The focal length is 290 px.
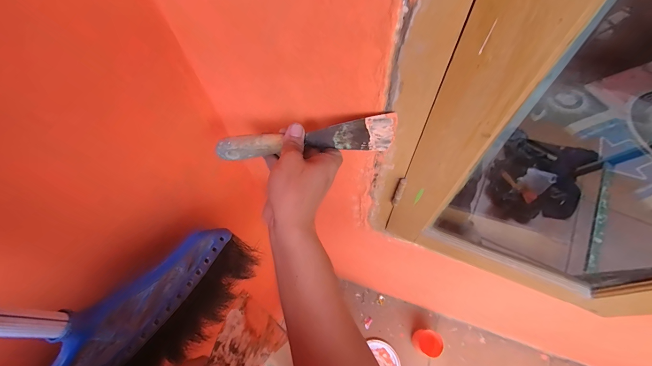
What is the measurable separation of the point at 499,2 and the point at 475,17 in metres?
0.016

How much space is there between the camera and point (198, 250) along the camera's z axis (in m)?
0.373

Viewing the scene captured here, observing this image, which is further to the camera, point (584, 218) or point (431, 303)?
point (584, 218)

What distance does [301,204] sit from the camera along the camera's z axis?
27.2cm

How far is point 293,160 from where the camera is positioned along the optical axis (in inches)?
11.06

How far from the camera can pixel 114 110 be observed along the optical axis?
0.295m

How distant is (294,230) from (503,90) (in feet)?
0.685

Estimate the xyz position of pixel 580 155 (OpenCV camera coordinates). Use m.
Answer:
(1.223, -0.130, 1.434)

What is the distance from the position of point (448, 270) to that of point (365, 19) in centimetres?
117.9

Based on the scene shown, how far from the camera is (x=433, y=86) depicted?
0.862 ft

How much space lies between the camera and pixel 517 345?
1.108 m

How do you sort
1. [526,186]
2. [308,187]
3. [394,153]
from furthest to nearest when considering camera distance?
[526,186] > [394,153] > [308,187]

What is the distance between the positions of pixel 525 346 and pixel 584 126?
2.771 ft

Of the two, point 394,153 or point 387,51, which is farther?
point 394,153

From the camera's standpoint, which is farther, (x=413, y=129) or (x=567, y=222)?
(x=567, y=222)

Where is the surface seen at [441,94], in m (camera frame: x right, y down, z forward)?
(0.104, -0.079, 0.267)

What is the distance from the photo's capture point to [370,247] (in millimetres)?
1283

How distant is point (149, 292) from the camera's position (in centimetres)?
31.9

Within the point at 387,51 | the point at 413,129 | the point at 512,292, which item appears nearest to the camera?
the point at 387,51

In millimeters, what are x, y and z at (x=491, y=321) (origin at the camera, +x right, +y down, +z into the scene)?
(633, 530, 1126)

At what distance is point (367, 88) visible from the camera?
289 mm

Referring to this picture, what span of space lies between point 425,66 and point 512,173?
144.9cm

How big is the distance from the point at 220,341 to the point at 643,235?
2.009 m
